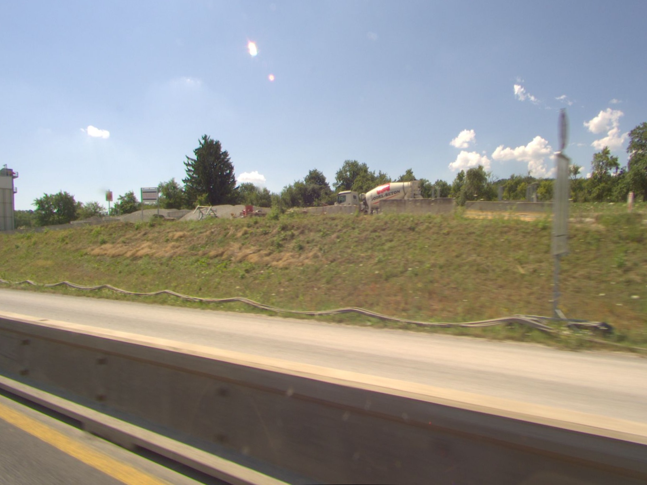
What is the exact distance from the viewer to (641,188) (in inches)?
2508

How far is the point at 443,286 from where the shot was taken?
1230 centimetres

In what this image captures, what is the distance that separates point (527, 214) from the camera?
15.6 meters

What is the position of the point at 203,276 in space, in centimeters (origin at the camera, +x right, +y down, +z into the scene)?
(-514, 142, 1741)

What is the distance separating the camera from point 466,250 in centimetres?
1414

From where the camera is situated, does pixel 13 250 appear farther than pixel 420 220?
Yes

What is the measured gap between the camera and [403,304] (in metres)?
11.5

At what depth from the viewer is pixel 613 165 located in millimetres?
63297

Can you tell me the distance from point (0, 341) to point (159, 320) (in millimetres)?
4522

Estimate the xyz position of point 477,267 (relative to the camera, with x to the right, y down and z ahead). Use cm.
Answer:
(515, 81, 1291)

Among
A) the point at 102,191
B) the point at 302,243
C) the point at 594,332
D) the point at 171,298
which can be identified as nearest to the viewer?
the point at 594,332

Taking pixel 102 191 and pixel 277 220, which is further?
pixel 102 191

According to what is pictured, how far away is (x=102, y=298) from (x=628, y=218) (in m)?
18.1

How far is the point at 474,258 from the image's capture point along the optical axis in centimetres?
1346

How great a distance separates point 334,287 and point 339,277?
28.5 inches

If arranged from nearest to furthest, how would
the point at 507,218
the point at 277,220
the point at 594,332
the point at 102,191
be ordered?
1. the point at 594,332
2. the point at 507,218
3. the point at 277,220
4. the point at 102,191

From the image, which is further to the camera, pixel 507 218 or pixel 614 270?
pixel 507 218

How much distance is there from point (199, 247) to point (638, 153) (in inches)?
2745

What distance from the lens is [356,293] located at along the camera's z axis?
13.1m

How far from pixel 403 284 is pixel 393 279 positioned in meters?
0.81

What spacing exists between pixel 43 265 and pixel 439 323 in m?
28.2

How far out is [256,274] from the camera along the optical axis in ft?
56.1

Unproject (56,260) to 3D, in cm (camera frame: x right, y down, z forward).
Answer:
(-1772, 115, 2760)
